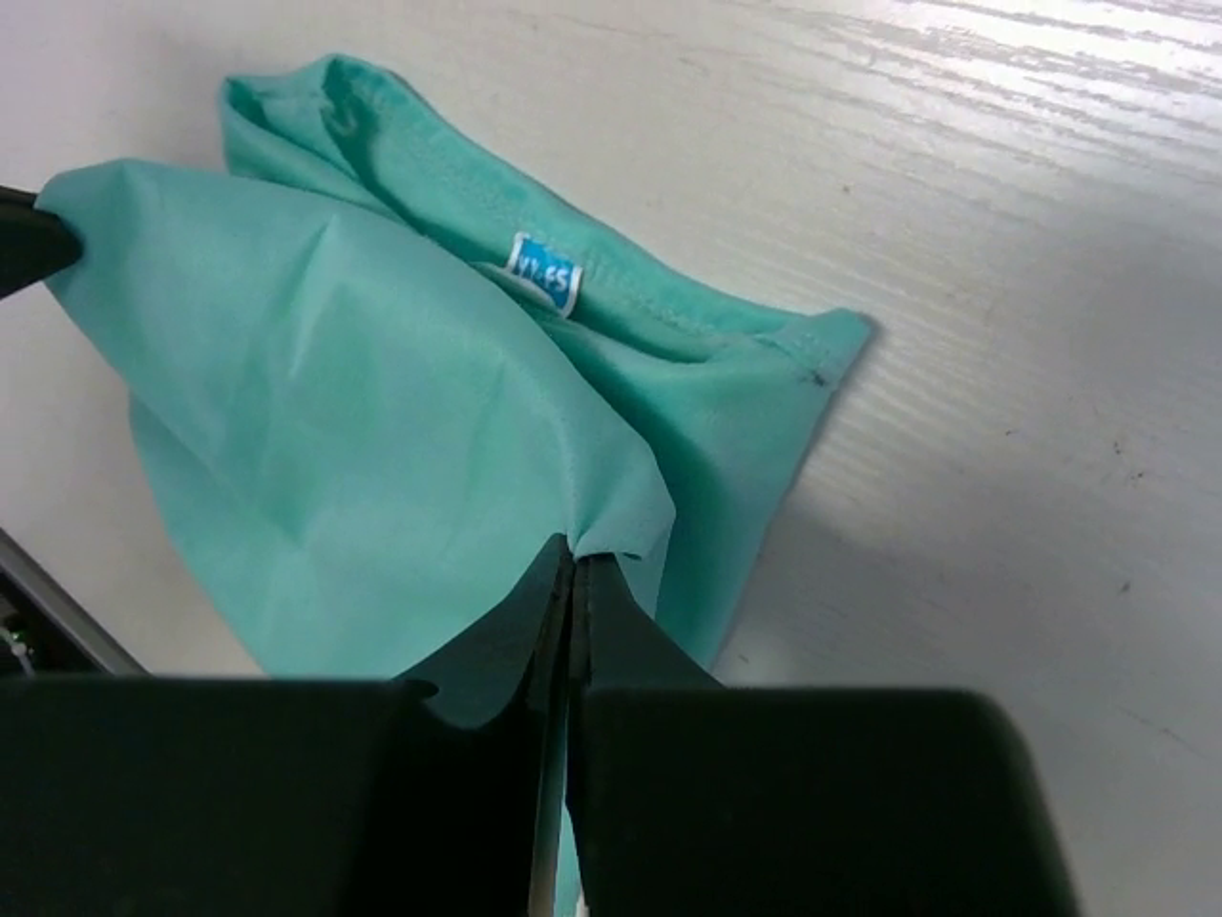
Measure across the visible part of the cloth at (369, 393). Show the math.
Real size ≈ 20.8 cm
Endpoints: (85, 247), (742, 586)
Size in the image = √((742 - 85)² + (586 - 247)²) = 739 px
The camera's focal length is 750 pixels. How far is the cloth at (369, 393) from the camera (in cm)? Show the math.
Distance = focal length · real size / size in the image = 750 · 20.8 / 739 = 21.1 cm
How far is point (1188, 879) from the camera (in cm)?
15.6
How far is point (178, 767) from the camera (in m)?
0.031
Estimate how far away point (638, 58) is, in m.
0.168
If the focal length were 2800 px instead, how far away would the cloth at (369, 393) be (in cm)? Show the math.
Distance = focal length · real size / size in the image = 2800 · 20.8 / 739 = 78.8 cm
